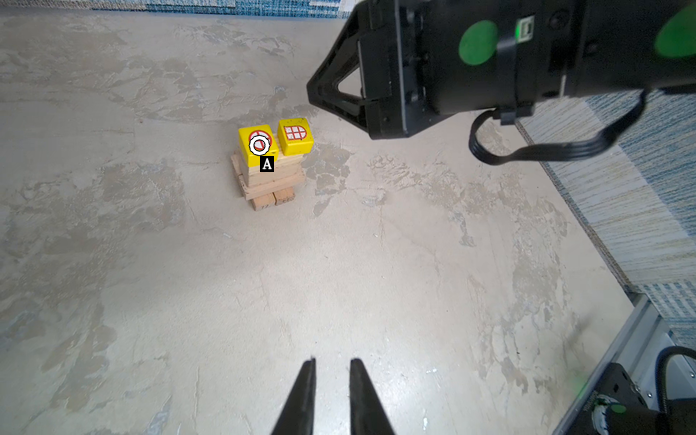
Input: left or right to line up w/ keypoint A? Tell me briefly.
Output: Confirmed: left.
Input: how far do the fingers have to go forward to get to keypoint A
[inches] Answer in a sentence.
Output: That'd be 6.5 inches.
